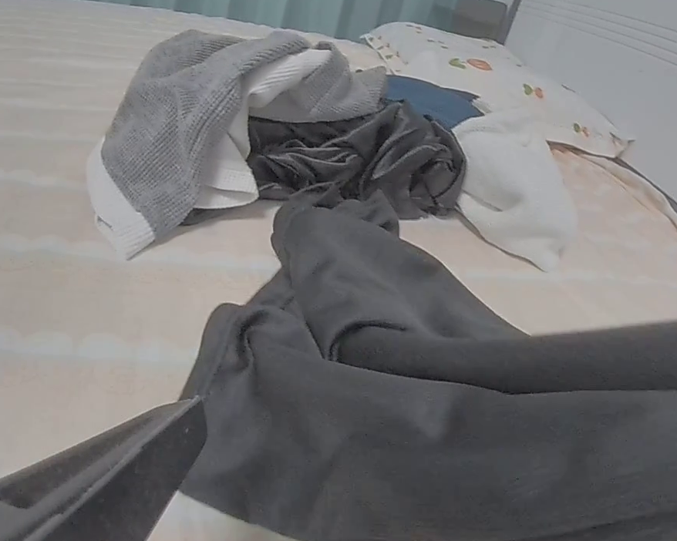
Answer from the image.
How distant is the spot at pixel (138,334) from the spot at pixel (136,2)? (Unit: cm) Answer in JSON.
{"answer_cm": 150}

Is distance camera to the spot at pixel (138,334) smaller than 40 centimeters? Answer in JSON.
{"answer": true}

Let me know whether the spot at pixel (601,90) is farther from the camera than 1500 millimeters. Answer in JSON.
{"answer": false}

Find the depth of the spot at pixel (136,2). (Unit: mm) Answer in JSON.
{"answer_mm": 1168}

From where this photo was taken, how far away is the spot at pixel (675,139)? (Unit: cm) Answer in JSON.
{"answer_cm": 53}

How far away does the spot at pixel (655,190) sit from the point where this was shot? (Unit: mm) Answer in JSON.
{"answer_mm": 549}

